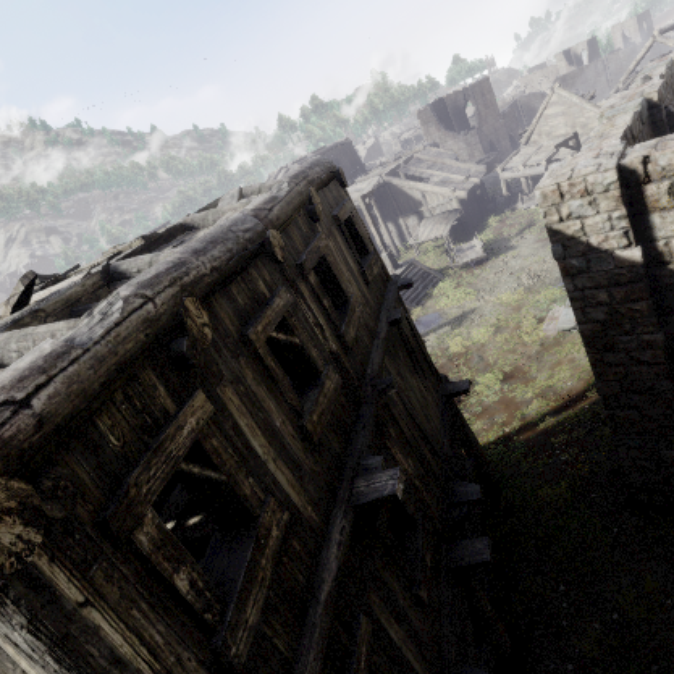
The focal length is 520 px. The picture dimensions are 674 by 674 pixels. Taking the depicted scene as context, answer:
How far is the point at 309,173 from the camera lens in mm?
8510

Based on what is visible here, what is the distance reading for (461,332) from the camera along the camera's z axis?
23.0 metres

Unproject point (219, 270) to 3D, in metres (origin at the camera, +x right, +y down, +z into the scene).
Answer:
(-1.12, -0.64, 5.05)

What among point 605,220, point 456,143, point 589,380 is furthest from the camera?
point 456,143

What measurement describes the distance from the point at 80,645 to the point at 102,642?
11 centimetres

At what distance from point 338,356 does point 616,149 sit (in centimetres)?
581

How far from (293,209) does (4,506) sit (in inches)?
216

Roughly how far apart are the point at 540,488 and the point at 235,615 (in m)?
11.5

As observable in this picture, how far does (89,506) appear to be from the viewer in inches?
119

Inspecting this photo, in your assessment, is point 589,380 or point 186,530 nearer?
point 186,530

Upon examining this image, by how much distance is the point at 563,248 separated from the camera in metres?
8.77

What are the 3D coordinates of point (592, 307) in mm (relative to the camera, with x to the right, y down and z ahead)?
(4603, -530, 9053)

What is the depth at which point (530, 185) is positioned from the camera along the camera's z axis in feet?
120

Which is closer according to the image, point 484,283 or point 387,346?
point 387,346

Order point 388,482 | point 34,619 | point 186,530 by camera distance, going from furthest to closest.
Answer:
point 186,530 > point 388,482 > point 34,619

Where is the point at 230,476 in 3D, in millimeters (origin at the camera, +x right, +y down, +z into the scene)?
(-823, 1086, 4112)

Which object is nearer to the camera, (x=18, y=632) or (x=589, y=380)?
(x=18, y=632)

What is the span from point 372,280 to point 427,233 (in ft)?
87.6

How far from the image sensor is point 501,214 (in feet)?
117

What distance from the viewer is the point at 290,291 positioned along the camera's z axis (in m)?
6.46

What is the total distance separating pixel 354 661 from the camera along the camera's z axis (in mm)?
4569

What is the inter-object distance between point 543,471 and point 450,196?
25.6m

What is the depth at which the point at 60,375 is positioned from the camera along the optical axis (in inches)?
121
